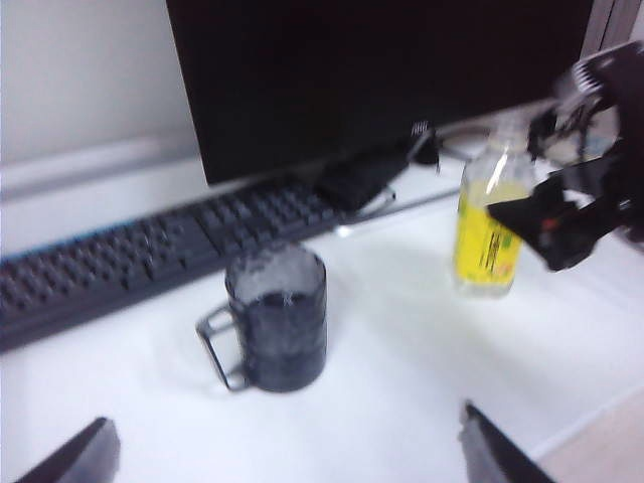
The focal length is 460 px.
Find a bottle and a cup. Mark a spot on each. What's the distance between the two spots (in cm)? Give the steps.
Bottle: at (490, 226), depth ≈ 39.6 cm
Cup: at (278, 316), depth ≈ 32.1 cm
Offset in the image plane ≈ 18.7 cm
Depth offset = 39.6 - 32.1 = 7.5 cm
Distance = sqrt(offset in the image plane^2 + depth offset^2) = sqrt(18.7^2 + 7.5^2) = 20.1 cm
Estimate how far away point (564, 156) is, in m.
0.724
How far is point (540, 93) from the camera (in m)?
0.621
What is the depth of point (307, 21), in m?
0.431
